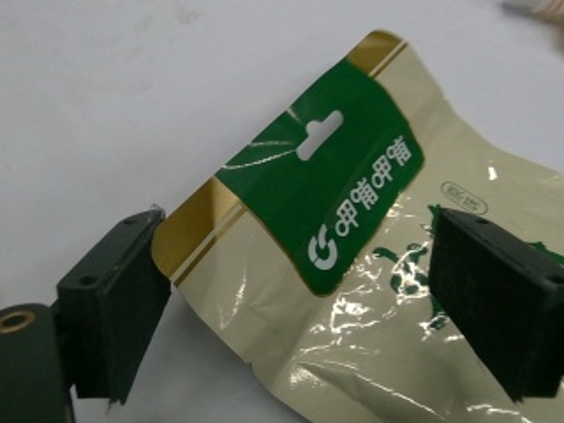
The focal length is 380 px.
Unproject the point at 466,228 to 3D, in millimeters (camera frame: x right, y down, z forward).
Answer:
(40, 4, 86)

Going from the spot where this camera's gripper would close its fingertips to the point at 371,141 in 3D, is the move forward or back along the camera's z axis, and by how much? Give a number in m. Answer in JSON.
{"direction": "forward", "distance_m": 0.018}

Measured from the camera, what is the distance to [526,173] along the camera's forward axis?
0.15 metres

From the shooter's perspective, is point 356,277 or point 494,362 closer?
point 494,362

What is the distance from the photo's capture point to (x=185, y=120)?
0.15 meters

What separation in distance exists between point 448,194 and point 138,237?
0.12m

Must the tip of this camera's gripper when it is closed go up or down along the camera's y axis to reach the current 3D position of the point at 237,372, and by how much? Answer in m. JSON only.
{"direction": "down", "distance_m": 0.039}

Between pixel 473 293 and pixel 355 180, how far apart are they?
0.05 m

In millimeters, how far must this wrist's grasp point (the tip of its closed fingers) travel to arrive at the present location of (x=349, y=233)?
20

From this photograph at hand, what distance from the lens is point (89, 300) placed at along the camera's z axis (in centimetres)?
6.1

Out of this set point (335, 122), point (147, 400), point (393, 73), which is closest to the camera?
point (147, 400)

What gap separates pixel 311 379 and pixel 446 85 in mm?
144

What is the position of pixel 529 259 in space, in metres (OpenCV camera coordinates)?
(0.045, 0.009, 0.072)

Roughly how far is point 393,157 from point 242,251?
70mm

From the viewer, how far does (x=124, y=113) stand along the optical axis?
154 millimetres

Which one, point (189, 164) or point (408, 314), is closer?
point (408, 314)

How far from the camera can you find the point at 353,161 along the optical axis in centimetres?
12.5

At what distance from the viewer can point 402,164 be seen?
0.464ft

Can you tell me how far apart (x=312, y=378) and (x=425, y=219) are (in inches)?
2.71

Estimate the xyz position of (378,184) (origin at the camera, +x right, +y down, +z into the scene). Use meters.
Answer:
(0.033, -0.009, 0.133)

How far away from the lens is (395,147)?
0.14 meters

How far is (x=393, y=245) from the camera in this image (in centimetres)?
13.2

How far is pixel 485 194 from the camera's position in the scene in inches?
5.80

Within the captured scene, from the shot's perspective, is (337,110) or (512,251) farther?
(337,110)

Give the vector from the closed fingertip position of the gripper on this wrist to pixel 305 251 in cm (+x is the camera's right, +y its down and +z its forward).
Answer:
(0.3, 0.5, -0.3)

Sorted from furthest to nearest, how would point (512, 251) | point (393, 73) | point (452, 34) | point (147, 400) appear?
point (452, 34), point (393, 73), point (147, 400), point (512, 251)

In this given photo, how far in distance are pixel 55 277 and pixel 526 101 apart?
0.667 ft
